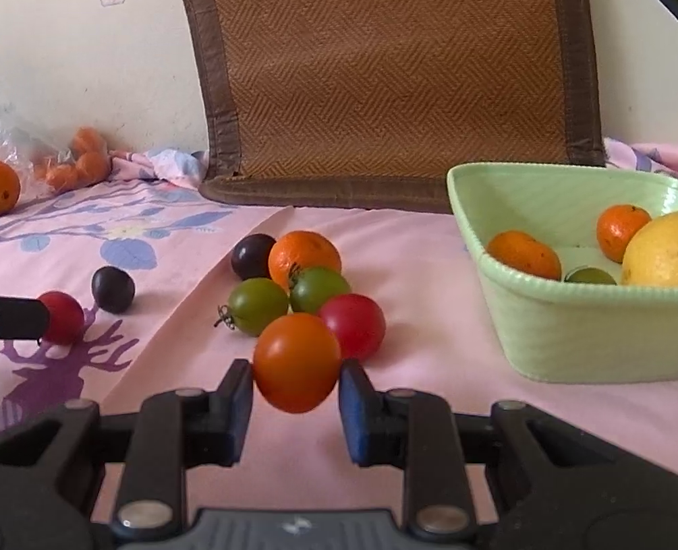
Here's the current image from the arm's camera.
Operator: Which has the lower depth value, the orange tomato at pixel (x=297, y=362) or the pale green basket at pixel (x=608, y=351)?
Robot: The orange tomato
Operator: Depth order question: does the surface at (x=240, y=218) come after the surface at (x=620, y=362) going away from the camera? (yes/no)
Robot: Yes
Operator: what is distance between the surface at (x=620, y=362) and the surface at (x=182, y=191)
Round it. Spell it out.
Robot: Forty-one centimetres
Operator: How far back from the lens is the surface at (x=267, y=349)? Round it. Spell it out.
Robot: Fourteen centimetres
